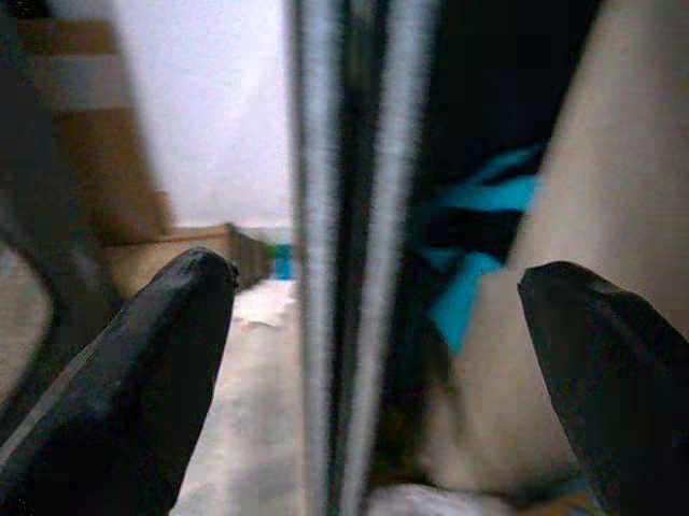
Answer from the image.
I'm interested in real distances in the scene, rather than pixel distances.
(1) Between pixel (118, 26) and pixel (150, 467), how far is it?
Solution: Around 110.7cm.
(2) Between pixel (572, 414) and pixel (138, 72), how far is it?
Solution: Around 112.5cm.
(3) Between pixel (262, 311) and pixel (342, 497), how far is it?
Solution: Around 72.1cm.
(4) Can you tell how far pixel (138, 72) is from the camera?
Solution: Around 98.5cm.
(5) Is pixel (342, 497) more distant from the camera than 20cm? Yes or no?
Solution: Yes.
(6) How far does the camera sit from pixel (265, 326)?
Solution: Around 104.4cm.
